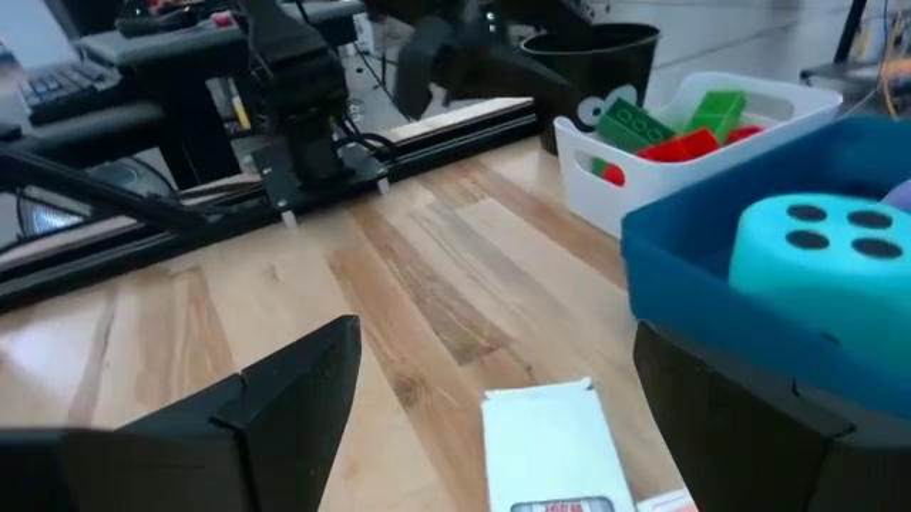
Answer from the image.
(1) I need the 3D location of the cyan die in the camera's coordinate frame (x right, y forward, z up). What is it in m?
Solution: [0.165, 0.207, 0.000]
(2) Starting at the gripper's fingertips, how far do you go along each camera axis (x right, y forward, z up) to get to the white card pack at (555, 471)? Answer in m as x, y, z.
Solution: [0.035, 0.099, -0.078]
